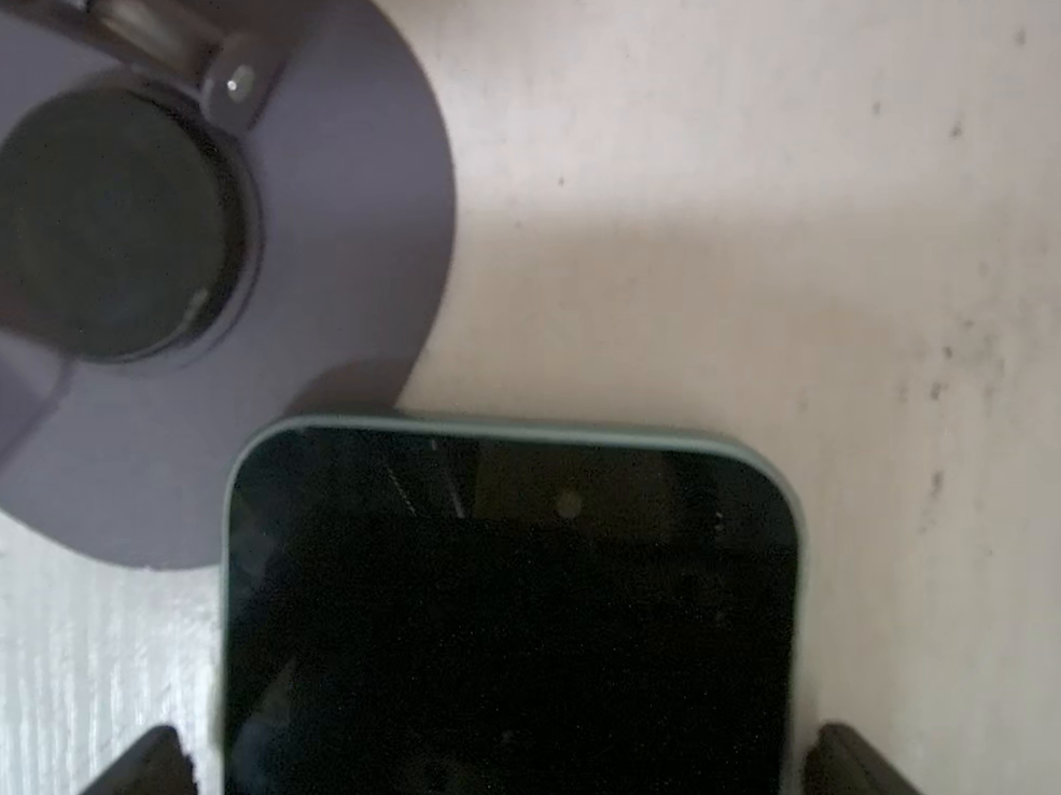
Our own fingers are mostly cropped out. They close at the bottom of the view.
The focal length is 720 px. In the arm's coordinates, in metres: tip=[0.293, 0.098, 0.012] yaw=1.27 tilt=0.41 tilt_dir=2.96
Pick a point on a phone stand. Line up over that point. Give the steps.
Phone stand: at (156, 205)
Going straight down, the gripper lands at: (495, 769)
Offset right in the image ~ -0.045 m
Offset up in the image ~ 0.069 m
Image right, in the arm's axes = (cos(yaw), sin(yaw)) = (cos(1.27), sin(1.27)) = (0.296, 0.955)
Image up, in the arm's axes = (-sin(yaw), cos(yaw)) = (-0.955, 0.296)
Move = offset right * image right + offset up * image up = -0.045 * (0.296, 0.955) + 0.069 * (-0.955, 0.296) = (-0.079, -0.023) m
New position = tip + move = (0.293, 0.098) + (-0.079, -0.023) = (0.214, 0.075) m
Length of the move = sqrt((-0.079)**2 + (-0.023)**2) = 0.082 m
Lined up before the move (within 0.02 m)? 0.082 >= 0.02, so no
